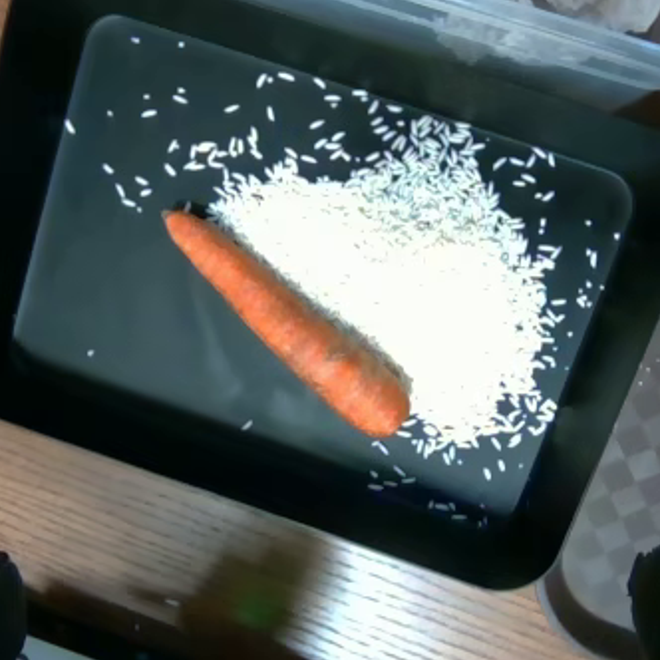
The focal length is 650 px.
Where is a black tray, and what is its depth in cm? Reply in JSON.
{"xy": [72, 285], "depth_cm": 29.6}
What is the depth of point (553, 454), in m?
0.282
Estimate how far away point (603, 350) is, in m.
0.273
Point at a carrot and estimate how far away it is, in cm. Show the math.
Position in the image: (338, 366)
Edges: (174, 213), (400, 425)
Size in pixels = √((400 − 174)² + (425 − 213)²) = 310 px
True size ≈ 13.2 cm
Depth = focal length × true size / size in pixels = 650 × 13.2 / 310 = 27.7 cm
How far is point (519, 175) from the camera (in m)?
0.271
